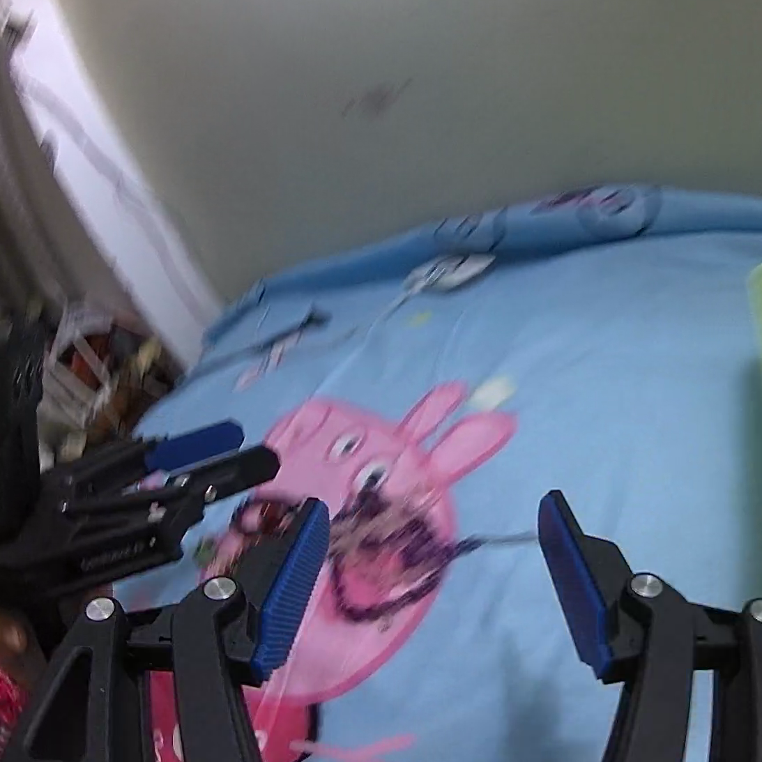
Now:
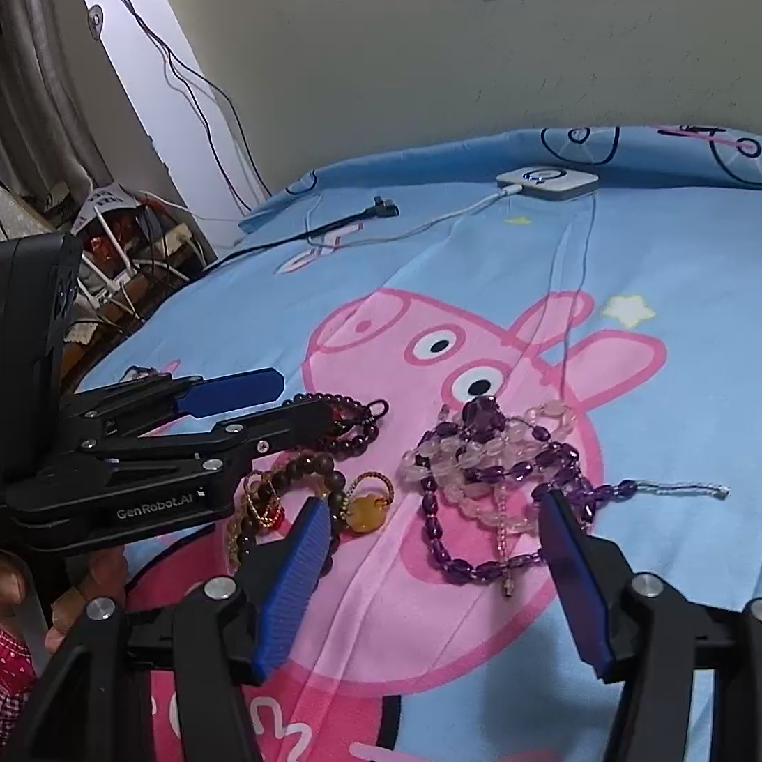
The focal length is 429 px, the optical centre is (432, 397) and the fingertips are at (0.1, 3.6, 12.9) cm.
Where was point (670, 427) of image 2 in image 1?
[511, 489]
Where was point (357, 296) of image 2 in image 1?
[294, 406]
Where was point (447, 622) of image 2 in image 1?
[347, 649]
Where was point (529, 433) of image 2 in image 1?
[404, 508]
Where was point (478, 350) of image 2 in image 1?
[375, 446]
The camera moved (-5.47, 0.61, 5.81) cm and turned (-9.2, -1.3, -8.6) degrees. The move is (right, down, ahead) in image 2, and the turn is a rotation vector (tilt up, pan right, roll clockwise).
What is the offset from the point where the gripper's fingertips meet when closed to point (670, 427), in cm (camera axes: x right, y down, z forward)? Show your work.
In image 1: (511, 489)
Lens distortion: too large to triangulate
Depth ≈ 14.9 cm
Right of the camera ≈ 9.3 cm
Down from the camera ≈ 1.1 cm
Offset = (right, down, depth) − fingertips = (9.3, 1.1, 14.9) − (0.1, 3.6, 12.9) = (9.2, -2.5, 2.0) cm
Between the fingers? no
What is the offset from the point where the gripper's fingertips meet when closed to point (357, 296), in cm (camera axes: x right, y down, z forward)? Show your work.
In image 1: (294, 406)
Lens distortion: too large to triangulate
Depth ≈ 30.5 cm
Right of the camera ≈ -5.5 cm
Down from the camera ≈ -7.4 cm
Offset = (right, down, depth) − fingertips = (-5.5, -7.4, 30.5) − (0.1, 3.6, 12.9) = (-5.6, -11.0, 17.6) cm
Between the fingers? no
